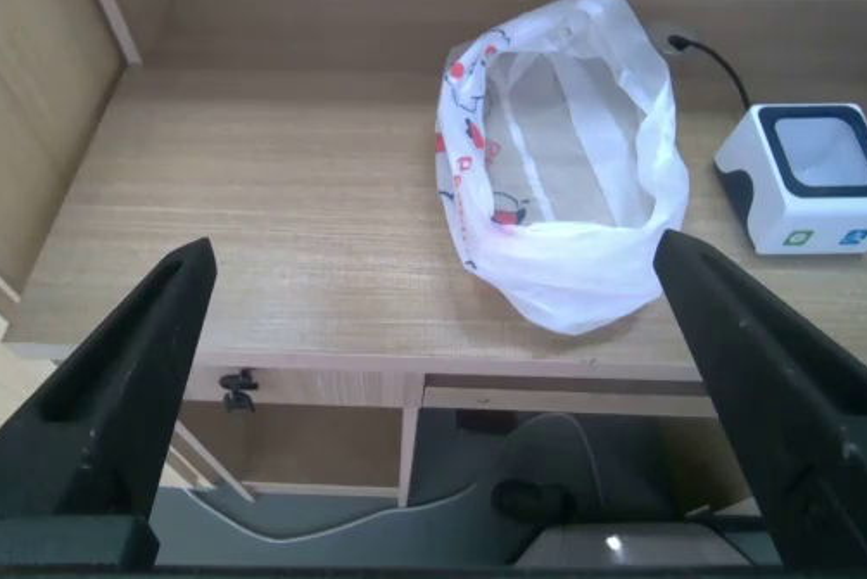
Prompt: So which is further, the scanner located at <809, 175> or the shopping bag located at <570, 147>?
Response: The shopping bag is deeper.

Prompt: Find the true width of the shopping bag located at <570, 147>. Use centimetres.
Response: Somewhere near 21.0 centimetres.

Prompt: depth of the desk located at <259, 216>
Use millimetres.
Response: Somewhere near 486 millimetres.

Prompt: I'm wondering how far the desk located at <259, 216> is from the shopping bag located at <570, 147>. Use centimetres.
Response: Approximately 28.9 centimetres.

